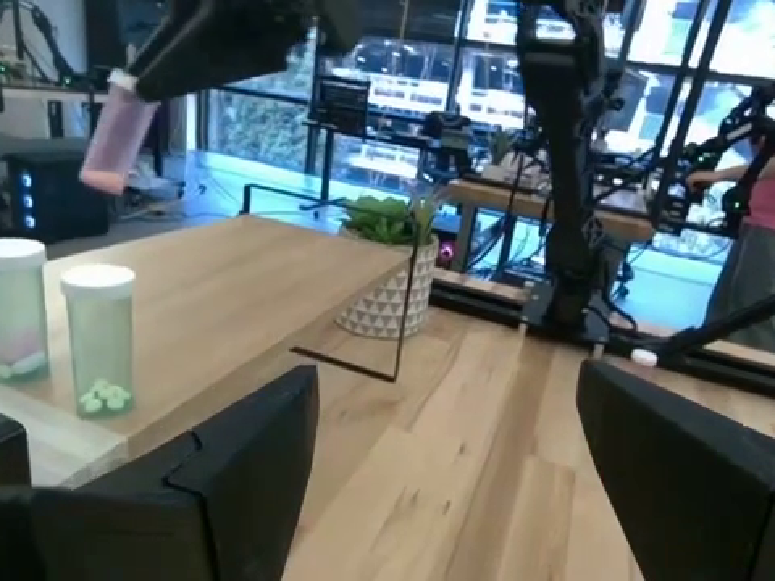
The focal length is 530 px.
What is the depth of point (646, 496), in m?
0.082
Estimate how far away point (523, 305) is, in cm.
80.2
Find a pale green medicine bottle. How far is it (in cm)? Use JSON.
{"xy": [8, 259], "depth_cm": 21.6}
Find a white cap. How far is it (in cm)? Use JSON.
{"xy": [94, 281], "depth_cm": 20.6}
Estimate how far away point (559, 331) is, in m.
0.742
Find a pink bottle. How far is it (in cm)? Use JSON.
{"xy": [126, 115], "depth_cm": 27.4}
